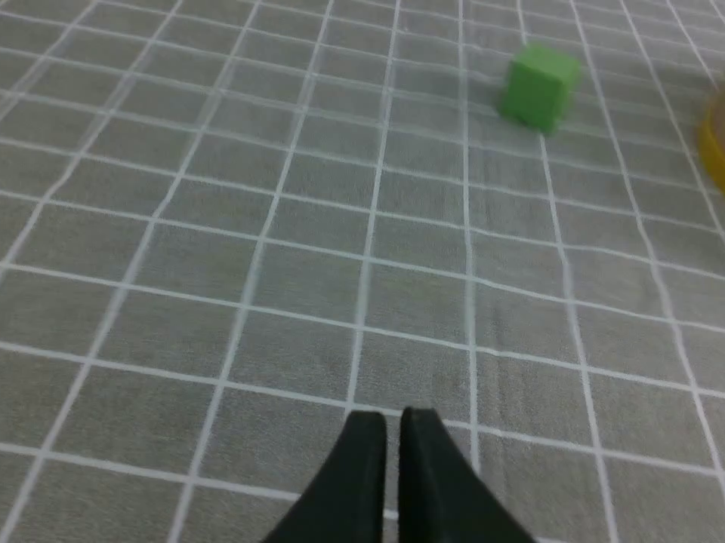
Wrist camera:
Q: I want to know how far pixel <711, 311> is from the camera.
a. 62.6 inches
b. 13.1 inches
c. 28.6 inches
A: b.
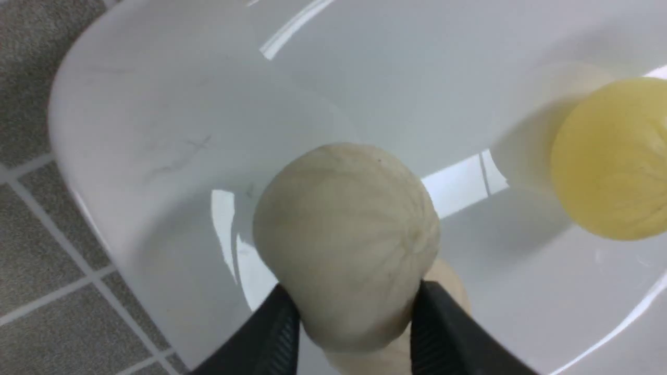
Q: I want to know how far pixel <598, 133> is from the camera.
a. 24.1 inches
b. 2.7 inches
c. 11.6 inches
d. 5.6 inches
A: d.
